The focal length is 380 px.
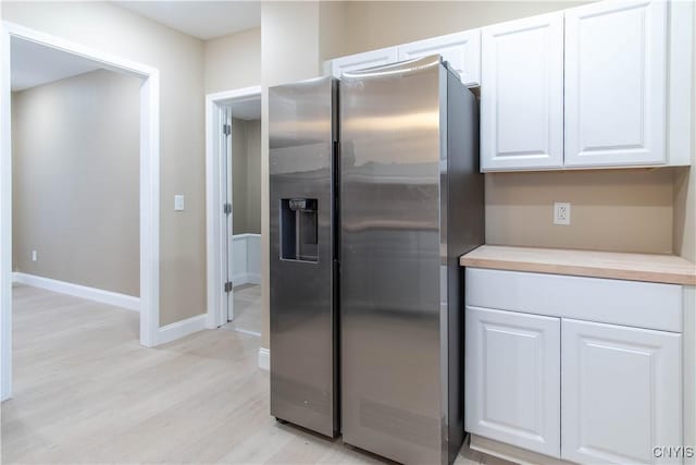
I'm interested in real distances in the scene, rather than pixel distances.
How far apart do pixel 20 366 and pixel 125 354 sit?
0.66 meters

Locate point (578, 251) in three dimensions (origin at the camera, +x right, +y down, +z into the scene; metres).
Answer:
(1.18, 0.10, 1.96)

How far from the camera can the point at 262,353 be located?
108 inches

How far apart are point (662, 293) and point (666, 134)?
2.21 feet

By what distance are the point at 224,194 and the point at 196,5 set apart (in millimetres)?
1538

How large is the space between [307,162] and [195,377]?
1.72 m

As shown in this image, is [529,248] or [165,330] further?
[165,330]

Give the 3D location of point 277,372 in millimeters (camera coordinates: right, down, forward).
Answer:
(-372, 745, 2021)

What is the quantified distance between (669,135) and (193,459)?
2.50 m

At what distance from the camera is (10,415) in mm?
2104

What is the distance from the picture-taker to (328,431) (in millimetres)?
1857

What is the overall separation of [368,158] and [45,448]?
2.06m

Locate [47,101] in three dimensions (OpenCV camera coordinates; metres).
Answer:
(-3.85, -1.67, 4.87)

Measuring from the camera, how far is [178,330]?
11.0ft

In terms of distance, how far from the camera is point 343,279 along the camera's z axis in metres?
1.78

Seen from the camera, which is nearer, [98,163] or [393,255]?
[393,255]

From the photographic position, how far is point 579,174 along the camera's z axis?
1996 mm

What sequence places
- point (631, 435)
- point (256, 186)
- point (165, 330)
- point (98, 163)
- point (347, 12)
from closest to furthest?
point (631, 435) < point (347, 12) < point (165, 330) < point (98, 163) < point (256, 186)

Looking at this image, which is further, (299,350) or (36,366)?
(36,366)

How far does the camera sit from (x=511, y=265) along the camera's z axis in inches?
65.4

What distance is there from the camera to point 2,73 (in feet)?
7.26

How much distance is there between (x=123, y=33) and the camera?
288cm

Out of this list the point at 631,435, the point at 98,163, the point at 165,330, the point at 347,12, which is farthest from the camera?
the point at 98,163
